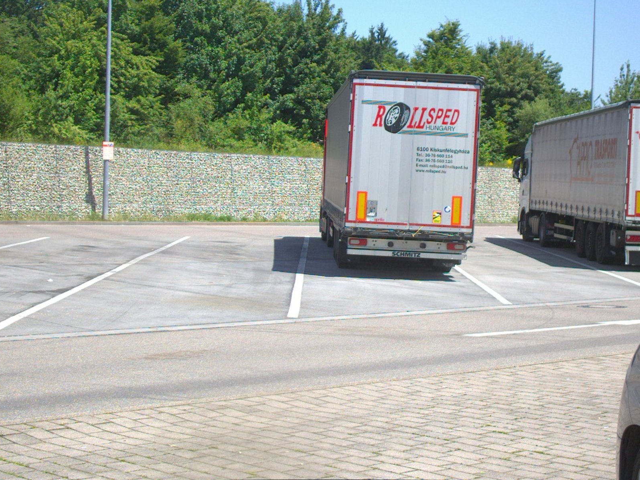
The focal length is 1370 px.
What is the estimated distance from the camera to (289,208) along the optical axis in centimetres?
5455

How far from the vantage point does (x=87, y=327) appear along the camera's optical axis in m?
16.9

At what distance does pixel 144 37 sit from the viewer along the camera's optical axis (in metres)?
55.9

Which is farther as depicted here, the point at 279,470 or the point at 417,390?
the point at 417,390

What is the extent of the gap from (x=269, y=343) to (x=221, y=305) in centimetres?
507

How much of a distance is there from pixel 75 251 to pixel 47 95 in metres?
21.0

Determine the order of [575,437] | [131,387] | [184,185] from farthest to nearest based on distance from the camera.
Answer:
[184,185]
[131,387]
[575,437]

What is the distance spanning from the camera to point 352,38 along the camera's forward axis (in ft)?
208

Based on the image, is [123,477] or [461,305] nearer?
[123,477]

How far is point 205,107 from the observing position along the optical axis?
55100 mm

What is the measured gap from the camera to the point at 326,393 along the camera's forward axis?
10.0 metres

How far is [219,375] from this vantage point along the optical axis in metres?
12.1

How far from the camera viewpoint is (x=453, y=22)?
6951 cm

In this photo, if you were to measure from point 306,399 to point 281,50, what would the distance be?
164ft

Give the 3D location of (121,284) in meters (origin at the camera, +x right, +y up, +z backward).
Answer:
(-3.31, -0.74, -22.88)

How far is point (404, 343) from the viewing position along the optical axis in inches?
609

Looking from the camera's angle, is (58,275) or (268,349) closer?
(268,349)

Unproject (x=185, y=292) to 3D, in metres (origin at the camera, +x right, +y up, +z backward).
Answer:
(-2.16, -0.83, -21.89)

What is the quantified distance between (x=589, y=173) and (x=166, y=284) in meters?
17.7

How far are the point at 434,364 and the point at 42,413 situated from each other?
15.1ft

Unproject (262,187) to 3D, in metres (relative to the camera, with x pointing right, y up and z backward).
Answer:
(-2.25, 2.08, -53.88)

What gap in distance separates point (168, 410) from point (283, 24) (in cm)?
5028

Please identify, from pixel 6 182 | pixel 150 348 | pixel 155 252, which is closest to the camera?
pixel 150 348
